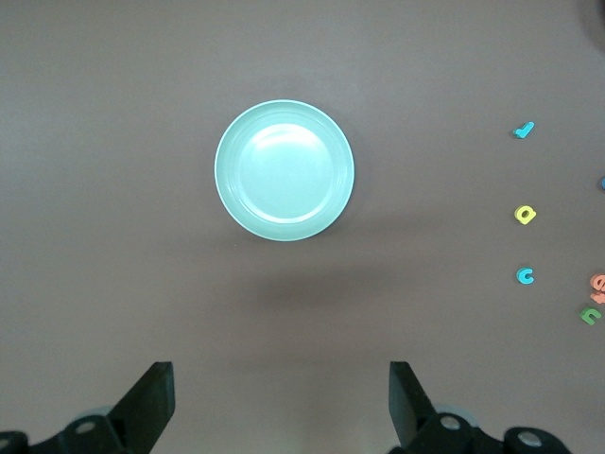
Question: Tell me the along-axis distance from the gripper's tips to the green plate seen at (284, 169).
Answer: Roughly 15.1 inches.

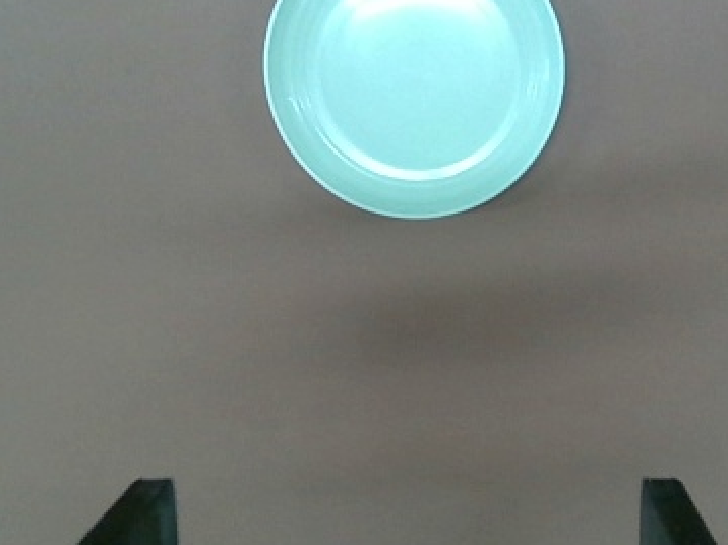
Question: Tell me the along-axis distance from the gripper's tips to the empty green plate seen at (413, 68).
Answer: Roughly 15.0 inches.

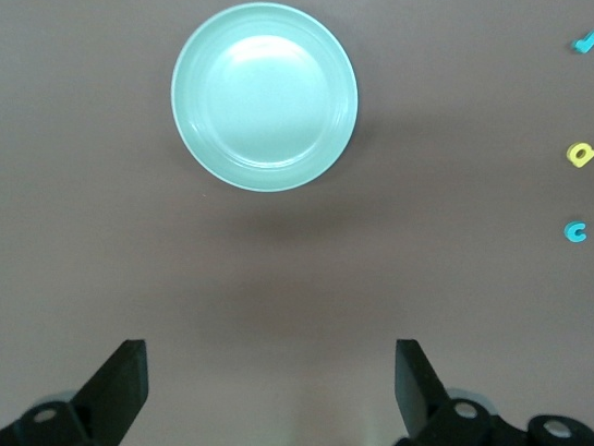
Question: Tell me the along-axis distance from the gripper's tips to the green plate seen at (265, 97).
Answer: Roughly 12.3 inches.

